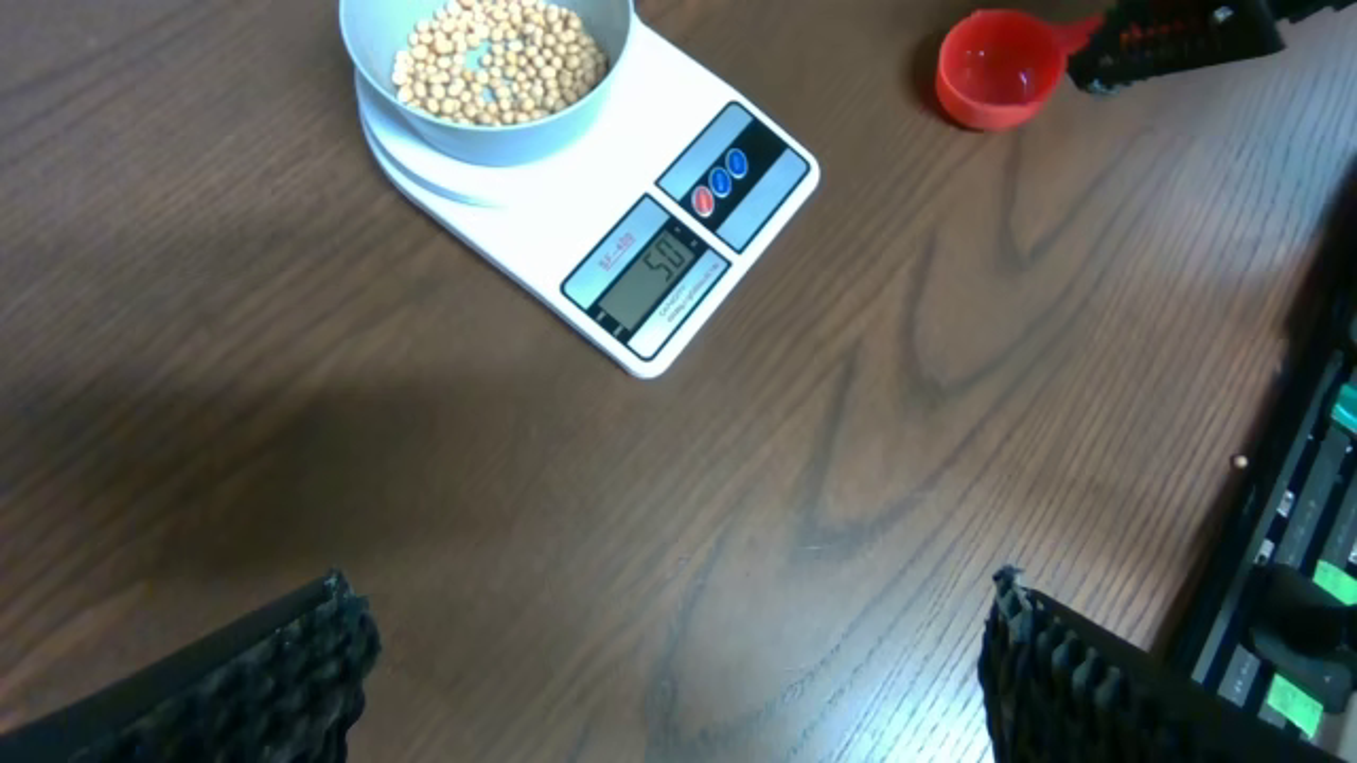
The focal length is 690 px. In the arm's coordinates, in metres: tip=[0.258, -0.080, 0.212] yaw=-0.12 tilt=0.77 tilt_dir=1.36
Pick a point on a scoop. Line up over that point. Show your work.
Scoop: pixel (1006, 51)
Spot straight below the gripper: (632, 609)
Error right in the picture: about 0.202 m
Error up in the picture: about 0.305 m
Picture right, in the arm's axes = (cos(yaw), sin(yaw)) = (cos(-0.12), sin(-0.12)) = (0.993, -0.120)
Picture up, in the arm's axes = (-sin(yaw), cos(yaw)) = (0.120, 0.993)
Move = error right * picture right + error up * picture up = 0.202 * (0.993, -0.120) + 0.305 * (0.120, 0.993) = (0.237, 0.279) m
Target = tip + move = (0.258, -0.080) + (0.237, 0.279) = (0.495, 0.199) m
Distance to move = sqrt(0.237^2 + 0.279^2) = 0.366 m
Lined up to begin with (within 0.02 m)? 0.366 >= 0.02, so no
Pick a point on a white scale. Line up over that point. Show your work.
White scale: pixel (582, 221)
Spot straight below the gripper: (632, 609)
Error right in the picture: about -0.031 m
Error up in the picture: about 0.177 m
Picture right, in the arm's axes = (cos(yaw), sin(yaw)) = (cos(-0.12), sin(-0.12)) = (0.993, -0.120)
Picture up, in the arm's axes = (-sin(yaw), cos(yaw)) = (0.120, 0.993)
Move = error right * picture right + error up * picture up = -0.031 * (0.993, -0.120) + 0.177 * (0.120, 0.993) = (-0.010, 0.179) m
Target = tip + move = (0.258, -0.080) + (-0.010, 0.179) = (0.248, 0.099) m
Distance to move = sqrt((-0.010)^2 + 0.179^2) = 0.179 m
Lined up to begin with (within 0.02 m)? 0.179 >= 0.02, so no
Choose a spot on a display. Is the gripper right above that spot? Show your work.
Display: pixel (658, 268)
Spot straight below the gripper: (632, 609)
Error right in the picture: about 0.006 m
Error up in the picture: about 0.158 m
Picture right, in the arm's axes = (cos(yaw), sin(yaw)) = (cos(-0.12), sin(-0.12)) = (0.993, -0.120)
Picture up, in the arm's axes = (-sin(yaw), cos(yaw)) = (0.120, 0.993)
Move = error right * picture right + error up * picture up = 0.006 * (0.993, -0.120) + 0.158 * (0.120, 0.993) = (0.025, 0.156) m
Target = tip + move = (0.258, -0.080) + (0.025, 0.156) = (0.283, 0.076) m
Distance to move = sqrt(0.025^2 + 0.156^2) = 0.158 m
Lined up (within 0.02 m)? 0.158 >= 0.02, so no
